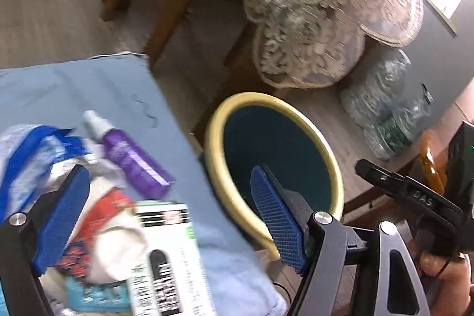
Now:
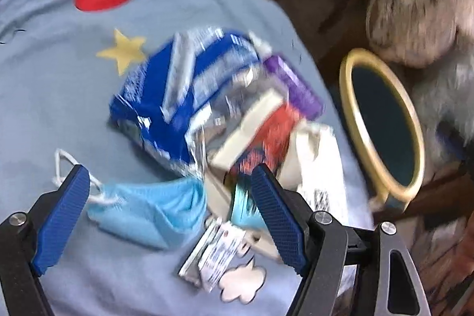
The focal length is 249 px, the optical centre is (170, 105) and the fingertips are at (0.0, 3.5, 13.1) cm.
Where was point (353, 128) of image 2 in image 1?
[220, 190]
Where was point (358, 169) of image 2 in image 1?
[237, 231]
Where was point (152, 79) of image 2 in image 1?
out of view
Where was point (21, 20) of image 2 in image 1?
out of view
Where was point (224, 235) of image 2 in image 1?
out of view
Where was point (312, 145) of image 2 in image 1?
[133, 236]
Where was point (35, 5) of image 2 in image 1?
out of view
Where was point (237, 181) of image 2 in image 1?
[66, 273]
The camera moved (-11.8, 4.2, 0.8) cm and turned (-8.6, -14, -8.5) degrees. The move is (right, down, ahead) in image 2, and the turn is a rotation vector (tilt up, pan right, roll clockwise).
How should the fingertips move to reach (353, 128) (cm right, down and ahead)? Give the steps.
Same point in image 1: (220, 190)
Lens distortion: too large to triangulate
Depth ≈ 24.7 cm
Right of the camera ≈ 22.8 cm
Down from the camera ≈ 2.9 cm
Offset = (right, down, depth) − fingertips = (22.8, 2.9, 24.7) − (0.0, 3.5, 13.1) = (22.8, -0.6, 11.6) cm
Between the fingers? no
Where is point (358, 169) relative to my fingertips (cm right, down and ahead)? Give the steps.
Same point in image 1: (237, 231)
Lens distortion: too large to triangulate
Depth ≈ 24.0 cm
Right of the camera ≈ 23.7 cm
Down from the camera ≈ 8.0 cm
Offset = (right, down, depth) − fingertips = (23.7, 8.0, 24.0) − (0.0, 3.5, 13.1) = (23.7, 4.5, 10.9) cm
Between the fingers? no
